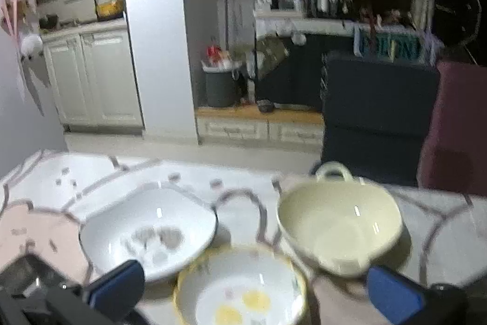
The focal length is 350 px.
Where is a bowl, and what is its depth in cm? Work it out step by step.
Location: (240, 299)
Edges: (173, 302), (306, 297)
Apparent span = sqrt((306 - 173)^2 + (302 - 297)^2) = 133 px
True span ≈ 14.9 cm
Depth = focal length * true span / apparent span = 350 * 14.9 / 133 = 39.2 cm
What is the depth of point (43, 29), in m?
2.393
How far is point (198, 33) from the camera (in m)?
2.077
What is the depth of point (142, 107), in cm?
234.0
